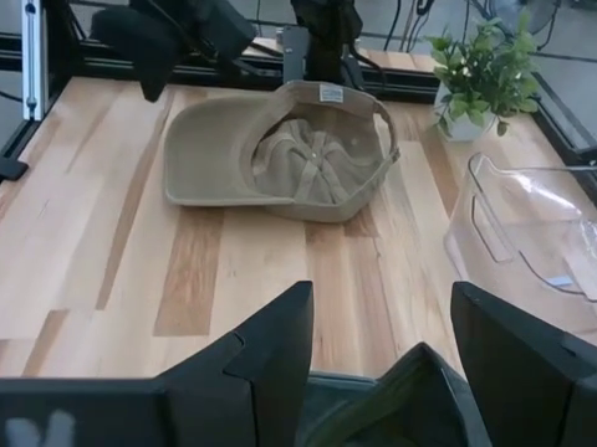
Side of the tan hat at (281,150) with respect to the end effector: left or right? Reply in plain English.
From what I can see, left.
How far does the TCP still need to travel forward to reach the level of the tan hat at (281,150)? Round it. Reply in plain English.
0.38m more.
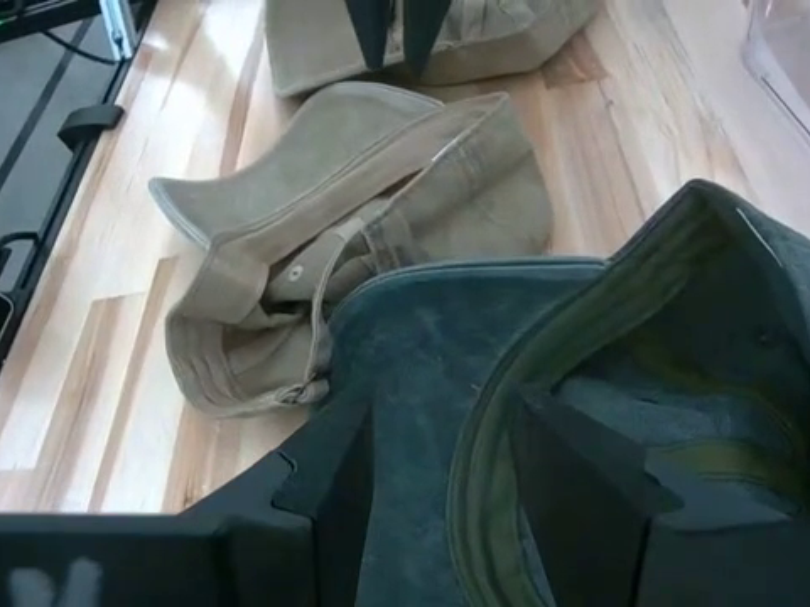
Side of the tan hat at (385,154) with respect to the end effector: left or right? Reply in plain English.
From what I can see, left.
How far does the TCP still need to travel forward to reach the level of the tan hat at (385,154)? Round it. Reply in plain English.
0.25m more.
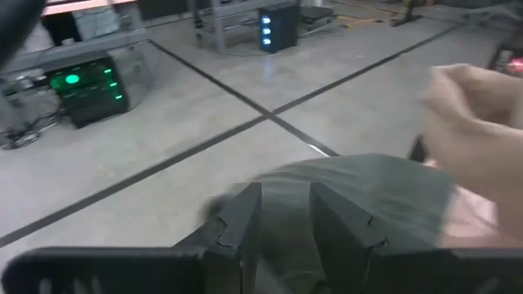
Side of the tan cloth at (472,99) with respect to the end effector: left or right? Reply in plain English.
From what I can see, right.
How far does the TCP still need to travel forward to reach the level of the tan cloth at (472,99)? Round it. Reply in plain English.
0.21m more.
